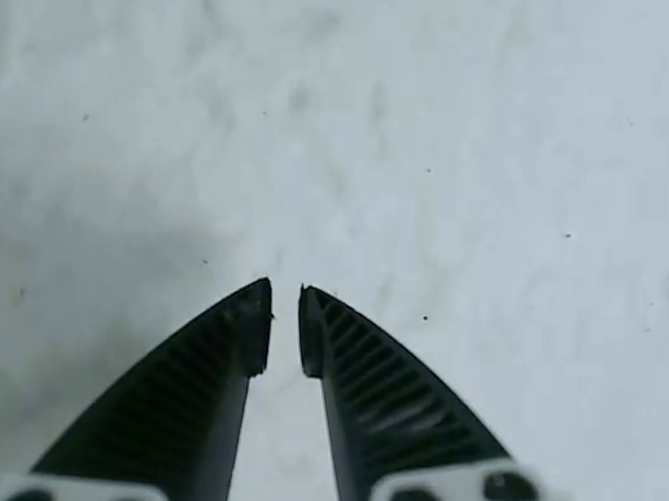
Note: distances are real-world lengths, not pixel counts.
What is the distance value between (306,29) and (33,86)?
76 mm

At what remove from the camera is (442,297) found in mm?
179

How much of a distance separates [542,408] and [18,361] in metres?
0.150

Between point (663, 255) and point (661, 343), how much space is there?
3.3 cm

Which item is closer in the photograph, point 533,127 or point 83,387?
point 83,387

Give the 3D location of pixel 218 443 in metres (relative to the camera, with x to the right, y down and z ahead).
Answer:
(-0.019, 0.032, 0.097)

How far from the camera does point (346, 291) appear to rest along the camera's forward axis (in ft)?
0.544

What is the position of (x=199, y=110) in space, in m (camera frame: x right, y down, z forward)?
(-0.036, -0.037, 0.155)

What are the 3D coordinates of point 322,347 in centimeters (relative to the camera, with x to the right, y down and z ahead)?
(-0.3, 2.0, 11.9)

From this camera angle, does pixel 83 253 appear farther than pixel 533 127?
No

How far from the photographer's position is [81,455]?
8.7 centimetres

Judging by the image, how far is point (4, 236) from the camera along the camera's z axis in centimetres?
13.2

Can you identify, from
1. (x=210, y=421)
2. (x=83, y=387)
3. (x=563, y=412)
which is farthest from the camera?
(x=563, y=412)

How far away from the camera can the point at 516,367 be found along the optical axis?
0.610 feet

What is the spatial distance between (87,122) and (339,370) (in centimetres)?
8.9

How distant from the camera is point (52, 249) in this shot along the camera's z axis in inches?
5.38

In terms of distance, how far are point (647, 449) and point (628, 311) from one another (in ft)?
0.156

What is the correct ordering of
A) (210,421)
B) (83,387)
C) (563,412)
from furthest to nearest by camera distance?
(563,412) → (83,387) → (210,421)

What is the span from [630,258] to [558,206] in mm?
36

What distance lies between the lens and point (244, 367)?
0.116 metres

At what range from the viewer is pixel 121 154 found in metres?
0.146

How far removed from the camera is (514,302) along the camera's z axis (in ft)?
0.621

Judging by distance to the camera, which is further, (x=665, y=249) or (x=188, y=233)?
(x=665, y=249)
